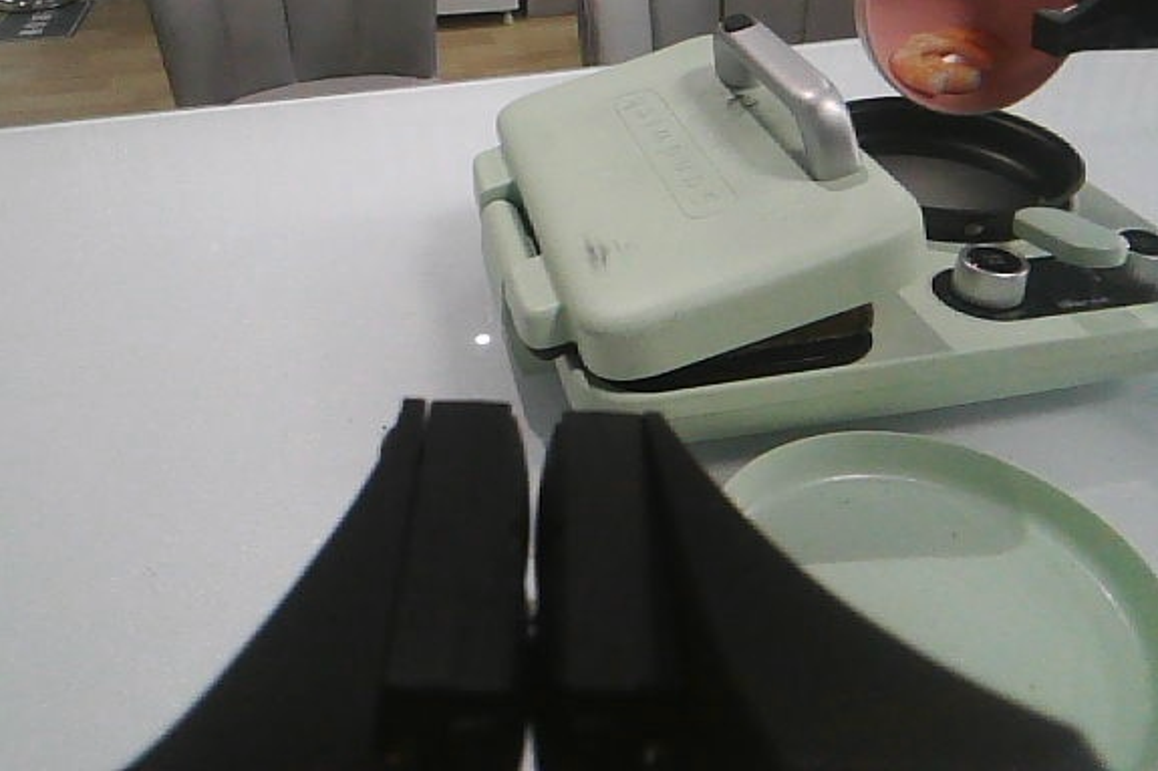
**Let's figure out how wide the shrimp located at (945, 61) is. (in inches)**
1.5 in

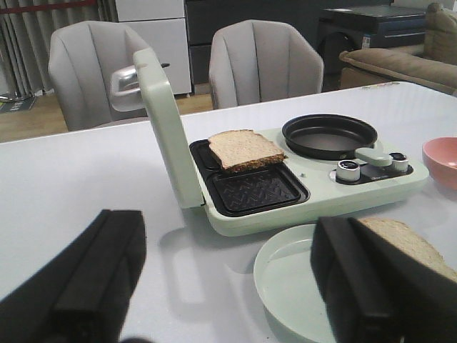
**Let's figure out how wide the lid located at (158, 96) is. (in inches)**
1.1 in

